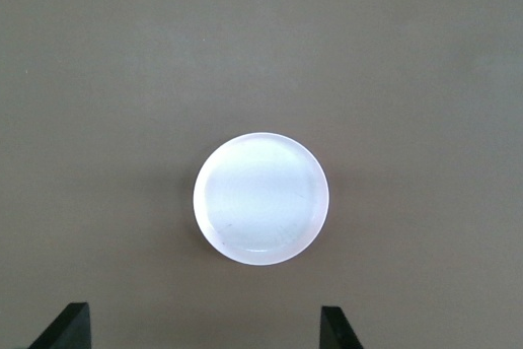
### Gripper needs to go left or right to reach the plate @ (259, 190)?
right

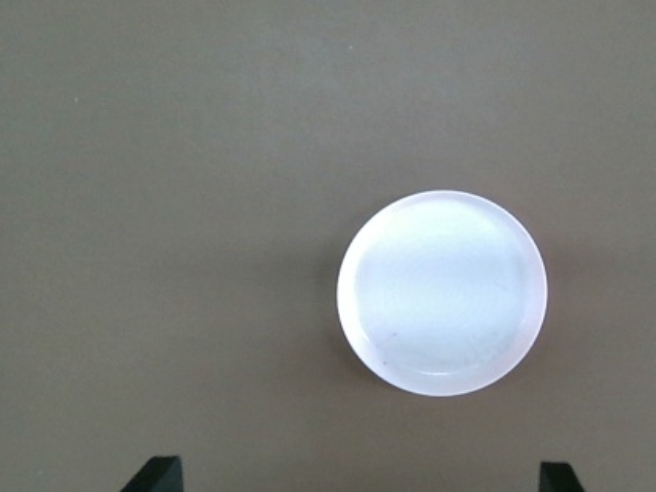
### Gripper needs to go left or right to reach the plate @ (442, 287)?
right

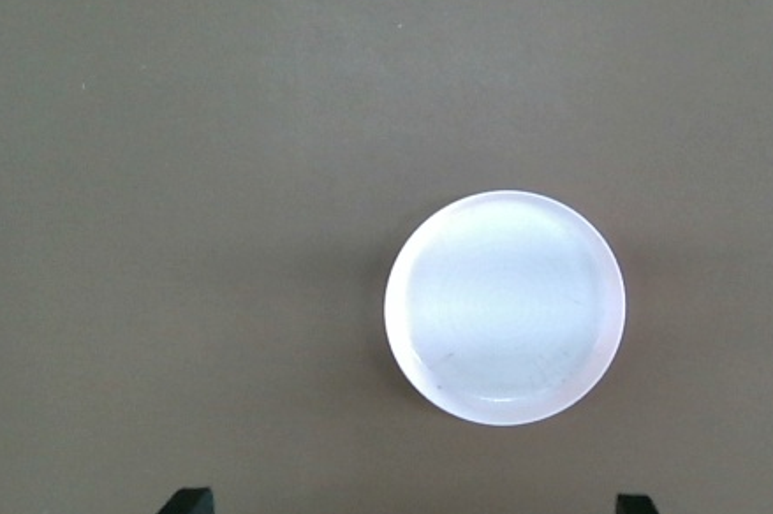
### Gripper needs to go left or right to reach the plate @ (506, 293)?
right

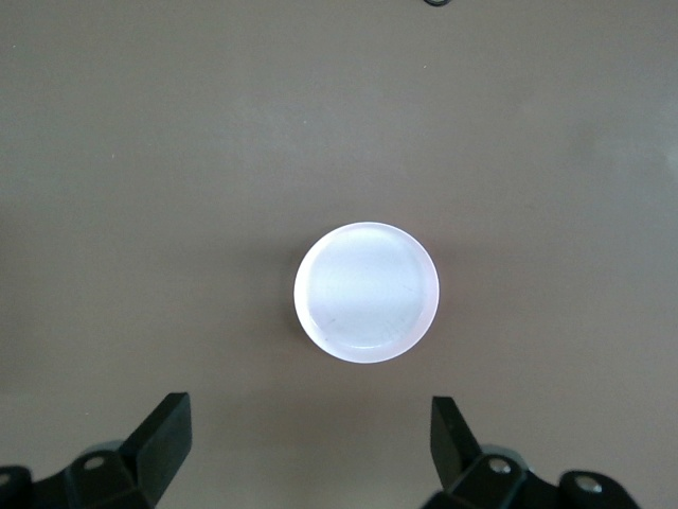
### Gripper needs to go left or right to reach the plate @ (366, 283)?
right

